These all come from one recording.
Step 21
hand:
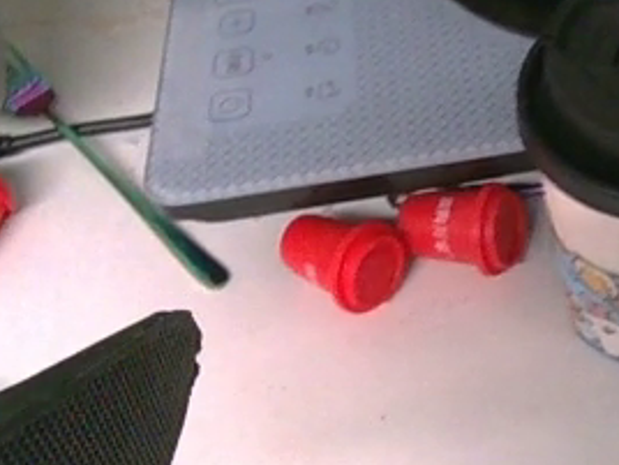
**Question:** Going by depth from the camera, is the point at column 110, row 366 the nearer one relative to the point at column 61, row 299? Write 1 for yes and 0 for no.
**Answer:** 1

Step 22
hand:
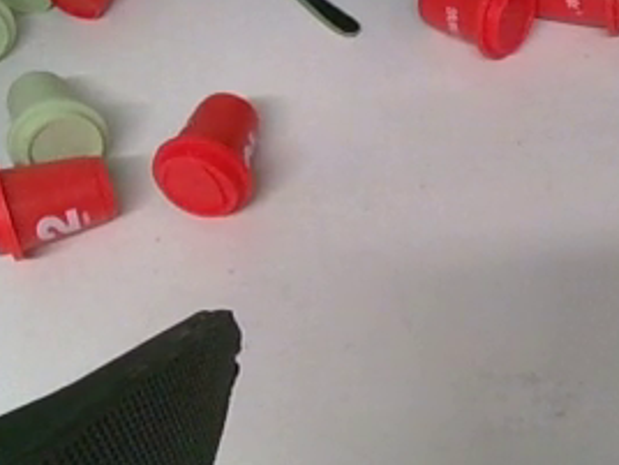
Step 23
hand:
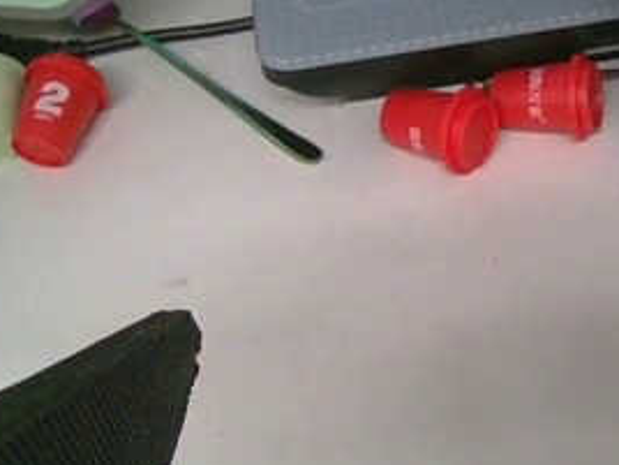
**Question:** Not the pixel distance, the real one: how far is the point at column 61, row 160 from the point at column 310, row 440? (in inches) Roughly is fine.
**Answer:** Approx. 7 inches

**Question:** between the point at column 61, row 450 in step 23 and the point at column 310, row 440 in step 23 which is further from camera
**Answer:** The point at column 310, row 440 in step 23

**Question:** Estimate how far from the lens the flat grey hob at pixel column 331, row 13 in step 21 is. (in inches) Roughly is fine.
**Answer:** Approx. 16 inches

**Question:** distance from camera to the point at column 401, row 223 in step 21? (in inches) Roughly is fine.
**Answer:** Approx. 14 inches

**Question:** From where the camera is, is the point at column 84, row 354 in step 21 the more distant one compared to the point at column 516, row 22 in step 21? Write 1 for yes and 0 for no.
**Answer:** 0

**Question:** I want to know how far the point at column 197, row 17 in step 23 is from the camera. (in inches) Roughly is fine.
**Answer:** Approx. 19 inches

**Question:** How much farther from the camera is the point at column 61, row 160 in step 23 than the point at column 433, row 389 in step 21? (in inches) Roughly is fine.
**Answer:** 4 inches

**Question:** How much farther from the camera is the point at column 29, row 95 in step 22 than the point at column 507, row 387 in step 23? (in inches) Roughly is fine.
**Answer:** 2 inches

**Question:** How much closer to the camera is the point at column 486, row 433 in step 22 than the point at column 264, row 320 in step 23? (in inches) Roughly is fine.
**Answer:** 2 inches

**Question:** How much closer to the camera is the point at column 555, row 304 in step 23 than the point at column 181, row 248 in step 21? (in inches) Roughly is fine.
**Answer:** 3 inches

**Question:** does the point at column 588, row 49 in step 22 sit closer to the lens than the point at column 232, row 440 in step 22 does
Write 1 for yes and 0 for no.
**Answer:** 0

